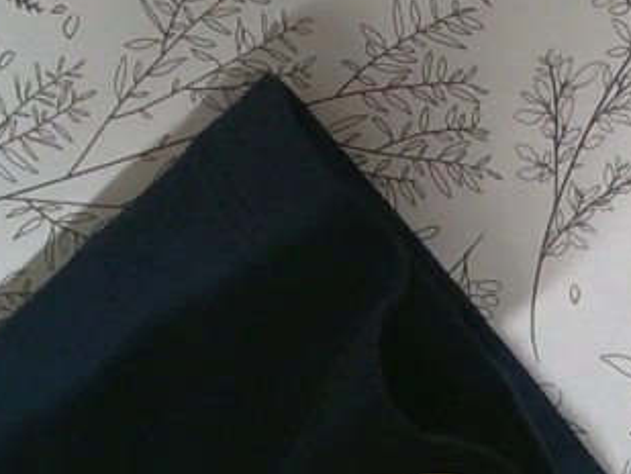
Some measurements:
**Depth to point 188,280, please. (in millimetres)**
176

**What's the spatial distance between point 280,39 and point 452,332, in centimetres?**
7.1

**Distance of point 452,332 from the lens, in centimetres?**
16.4

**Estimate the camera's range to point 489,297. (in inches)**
6.6

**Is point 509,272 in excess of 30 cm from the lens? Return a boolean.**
False

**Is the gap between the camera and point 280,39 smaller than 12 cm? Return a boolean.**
False

